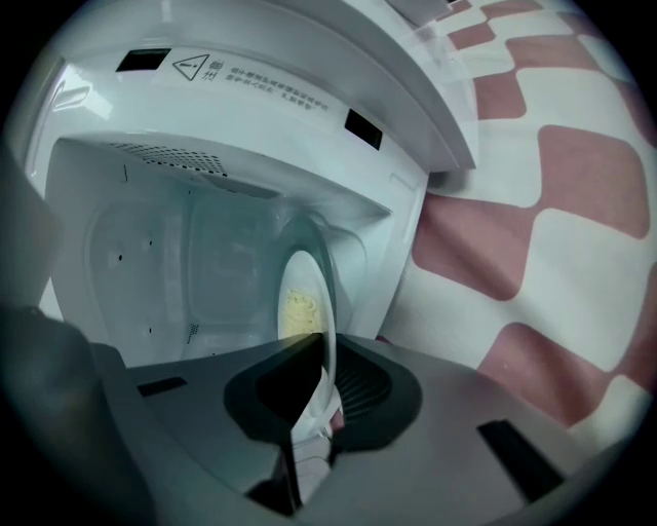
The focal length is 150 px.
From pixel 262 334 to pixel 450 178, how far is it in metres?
0.398

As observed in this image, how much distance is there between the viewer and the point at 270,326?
291 mm

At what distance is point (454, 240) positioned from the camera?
0.302ft

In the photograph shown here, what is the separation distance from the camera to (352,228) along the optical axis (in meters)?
0.118

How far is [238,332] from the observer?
293 millimetres

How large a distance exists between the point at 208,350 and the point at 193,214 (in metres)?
0.253

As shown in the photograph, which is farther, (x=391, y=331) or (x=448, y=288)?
(x=391, y=331)

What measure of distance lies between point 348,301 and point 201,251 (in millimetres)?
281

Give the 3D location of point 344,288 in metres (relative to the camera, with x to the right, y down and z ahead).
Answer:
(0.012, 0.022, 0.119)

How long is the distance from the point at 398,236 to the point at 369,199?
35 mm

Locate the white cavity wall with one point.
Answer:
(154,247)

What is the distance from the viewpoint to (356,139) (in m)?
0.060

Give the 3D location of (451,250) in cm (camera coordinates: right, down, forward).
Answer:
(8.6, -0.7, 9.4)

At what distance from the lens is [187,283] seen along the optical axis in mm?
230

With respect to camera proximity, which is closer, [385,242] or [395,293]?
[385,242]

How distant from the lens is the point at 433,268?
10.5cm

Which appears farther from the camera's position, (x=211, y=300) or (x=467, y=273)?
(x=211, y=300)

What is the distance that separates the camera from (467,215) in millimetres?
85
